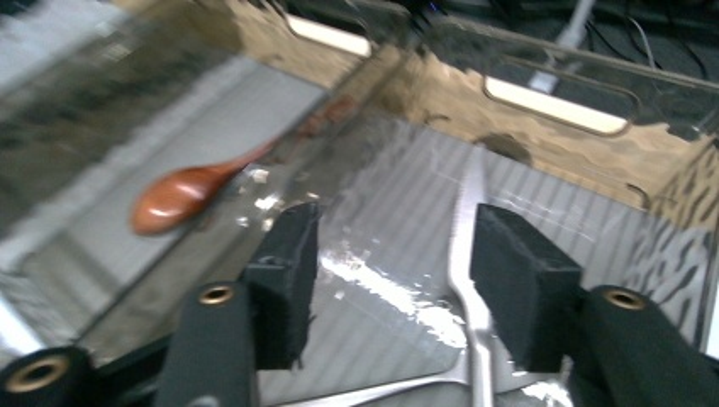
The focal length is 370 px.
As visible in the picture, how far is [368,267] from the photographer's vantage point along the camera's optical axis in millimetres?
215

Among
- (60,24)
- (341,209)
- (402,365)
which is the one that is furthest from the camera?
(60,24)

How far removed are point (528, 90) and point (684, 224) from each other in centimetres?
10.5

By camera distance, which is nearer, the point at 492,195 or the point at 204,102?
the point at 492,195

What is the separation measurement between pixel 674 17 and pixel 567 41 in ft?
1.250

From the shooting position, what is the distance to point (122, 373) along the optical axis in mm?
61

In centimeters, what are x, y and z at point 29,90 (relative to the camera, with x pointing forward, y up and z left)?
(23.0, 7.1, 20.7)

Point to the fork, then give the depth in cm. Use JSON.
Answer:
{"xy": [389, 387], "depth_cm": 17.4}

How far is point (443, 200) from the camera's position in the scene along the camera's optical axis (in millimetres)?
235

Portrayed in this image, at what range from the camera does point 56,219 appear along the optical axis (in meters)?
0.260

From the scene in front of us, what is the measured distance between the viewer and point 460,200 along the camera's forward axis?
233mm

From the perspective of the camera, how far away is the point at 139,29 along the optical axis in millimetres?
267

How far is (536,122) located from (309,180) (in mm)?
147

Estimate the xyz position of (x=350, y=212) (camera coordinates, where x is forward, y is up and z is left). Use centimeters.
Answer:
(23.4, -0.6, 0.6)

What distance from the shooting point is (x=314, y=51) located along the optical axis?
299 mm

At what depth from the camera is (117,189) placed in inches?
10.68

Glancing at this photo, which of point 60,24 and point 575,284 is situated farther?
point 60,24

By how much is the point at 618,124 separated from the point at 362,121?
0.143 meters
